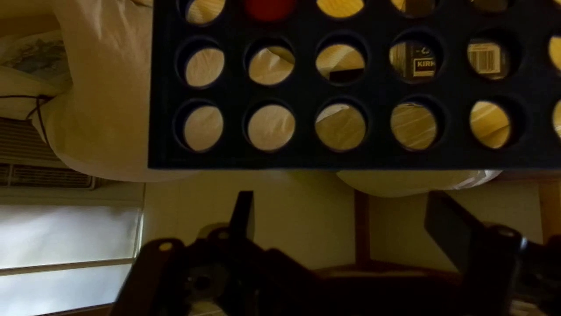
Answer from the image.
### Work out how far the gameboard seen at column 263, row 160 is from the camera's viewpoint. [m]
Roughly 0.155 m from the viewpoint.

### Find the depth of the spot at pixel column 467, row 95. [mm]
Depth: 146 mm.

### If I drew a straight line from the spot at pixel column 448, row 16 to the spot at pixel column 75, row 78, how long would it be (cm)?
Around 46.3 cm, point to point.

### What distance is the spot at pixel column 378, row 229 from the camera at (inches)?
I'd say 80.3 in.

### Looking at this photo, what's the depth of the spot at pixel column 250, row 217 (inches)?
It's roughly 5.1 in from the lens.

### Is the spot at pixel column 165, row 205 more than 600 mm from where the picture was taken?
yes

